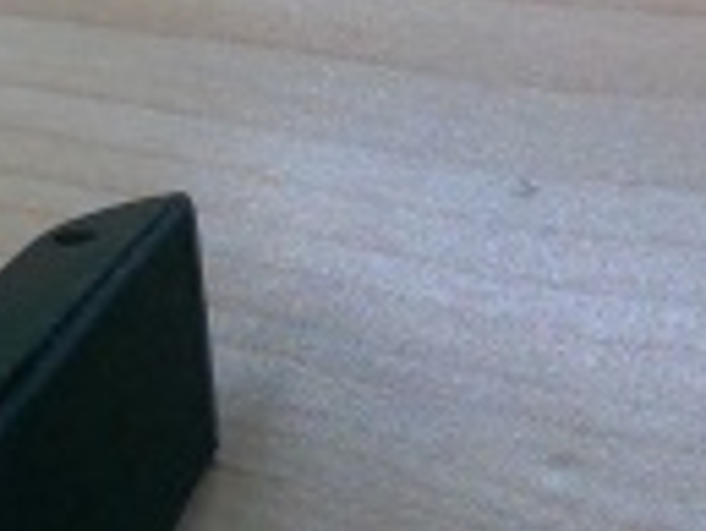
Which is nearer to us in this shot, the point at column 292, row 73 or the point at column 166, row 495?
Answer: The point at column 166, row 495.
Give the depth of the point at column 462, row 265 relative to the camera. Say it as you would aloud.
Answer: Four inches.
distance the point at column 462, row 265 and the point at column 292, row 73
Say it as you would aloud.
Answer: One inch.
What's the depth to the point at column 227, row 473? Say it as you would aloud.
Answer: Four inches.
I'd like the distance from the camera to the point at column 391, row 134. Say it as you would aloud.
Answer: Five inches.
